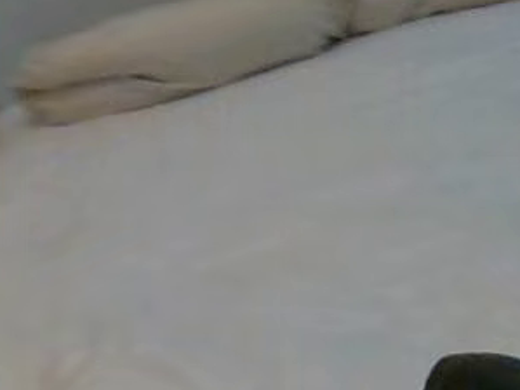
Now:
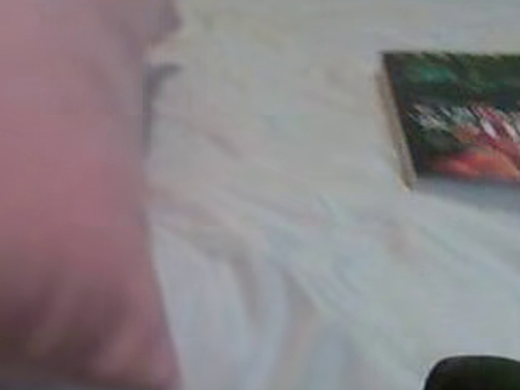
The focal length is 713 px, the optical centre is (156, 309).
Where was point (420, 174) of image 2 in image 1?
out of view
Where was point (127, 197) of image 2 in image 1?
out of view
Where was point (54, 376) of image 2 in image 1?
out of view
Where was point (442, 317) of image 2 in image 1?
out of view
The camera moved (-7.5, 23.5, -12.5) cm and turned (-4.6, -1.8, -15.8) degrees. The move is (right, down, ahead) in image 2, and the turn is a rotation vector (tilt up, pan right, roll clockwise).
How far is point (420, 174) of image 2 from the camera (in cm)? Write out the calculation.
Same point in image 1: out of view, so can't triangulate
Estimated depth ≈ 37.4 cm
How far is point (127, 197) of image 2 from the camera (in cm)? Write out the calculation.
Same point in image 1: out of view, so can't triangulate
Estimated depth ≈ 24.2 cm
